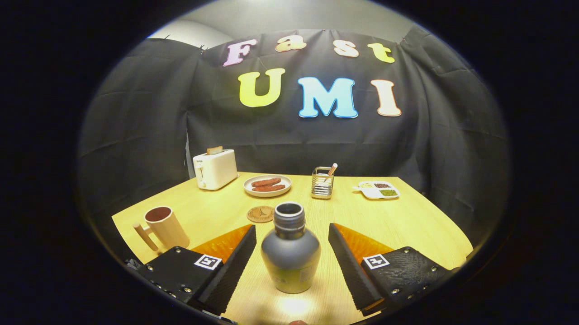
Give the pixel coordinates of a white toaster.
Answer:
(215,169)

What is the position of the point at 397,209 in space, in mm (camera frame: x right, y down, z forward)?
(313, 141, 351)

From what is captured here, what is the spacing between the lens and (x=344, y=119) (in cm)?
72.3

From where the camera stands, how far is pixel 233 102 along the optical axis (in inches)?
33.25

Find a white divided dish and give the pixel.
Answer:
(377,190)

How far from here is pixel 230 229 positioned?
0.318m

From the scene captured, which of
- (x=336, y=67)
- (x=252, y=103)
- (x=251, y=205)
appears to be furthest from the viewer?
(x=252, y=103)

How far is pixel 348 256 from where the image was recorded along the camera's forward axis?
0.080 meters

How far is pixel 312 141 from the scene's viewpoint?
31.41 inches

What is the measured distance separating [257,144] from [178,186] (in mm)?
554

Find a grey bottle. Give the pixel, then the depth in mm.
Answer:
[290, 253], 107 mm

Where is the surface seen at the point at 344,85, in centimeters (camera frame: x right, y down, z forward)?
(28.2, -52.6, 66.6)

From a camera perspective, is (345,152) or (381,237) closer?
(381,237)

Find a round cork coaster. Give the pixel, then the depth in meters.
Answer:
(261, 214), 0.398 meters

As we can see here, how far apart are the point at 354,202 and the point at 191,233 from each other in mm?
494

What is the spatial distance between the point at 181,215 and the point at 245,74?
100.3cm

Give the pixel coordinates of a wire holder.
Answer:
[322,182]

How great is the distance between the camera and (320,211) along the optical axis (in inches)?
15.96

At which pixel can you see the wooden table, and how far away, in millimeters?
(407, 225), 263 millimeters

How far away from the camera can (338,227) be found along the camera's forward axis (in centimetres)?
13.5

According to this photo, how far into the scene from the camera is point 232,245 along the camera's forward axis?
0.097m

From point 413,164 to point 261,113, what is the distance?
973 millimetres

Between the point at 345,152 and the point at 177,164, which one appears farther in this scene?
the point at 177,164
